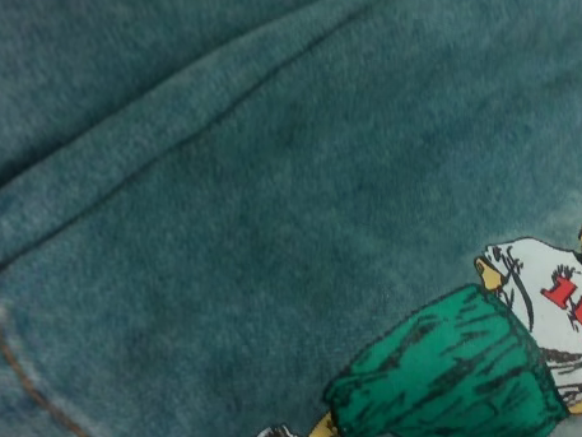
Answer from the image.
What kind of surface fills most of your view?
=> Creased fabric
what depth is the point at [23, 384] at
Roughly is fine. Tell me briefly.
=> Its depth is about 6 inches.
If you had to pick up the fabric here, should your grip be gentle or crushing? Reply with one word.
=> Gentle
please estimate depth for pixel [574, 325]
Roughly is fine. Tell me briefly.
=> It's roughly 9 inches from the lens.
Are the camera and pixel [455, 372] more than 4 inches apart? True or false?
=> True.
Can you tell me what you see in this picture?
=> It shows a close-up of blue, denim-like fabric with folds in it and part of a printed cartoon figure in green and white at the lower right.
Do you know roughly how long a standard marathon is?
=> A standard marathon is about 42.2 kilometres long.
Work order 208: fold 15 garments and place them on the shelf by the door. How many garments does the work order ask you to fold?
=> 15 garments
